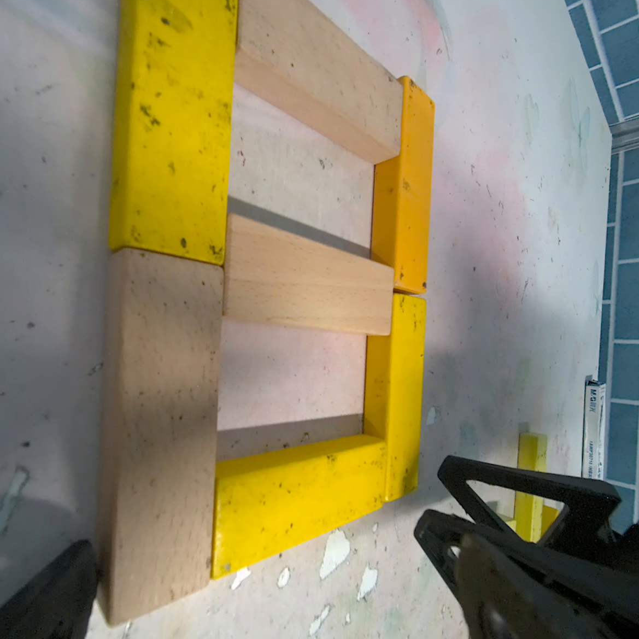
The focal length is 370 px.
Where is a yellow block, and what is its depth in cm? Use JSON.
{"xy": [177, 31], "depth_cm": 9.7}
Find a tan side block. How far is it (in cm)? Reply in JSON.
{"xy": [163, 291], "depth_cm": 9.7}
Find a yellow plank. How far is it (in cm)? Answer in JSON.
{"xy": [392, 353], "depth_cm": 16.9}
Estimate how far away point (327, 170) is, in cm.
15.6
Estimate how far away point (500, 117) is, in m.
0.28
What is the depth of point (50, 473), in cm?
9.3
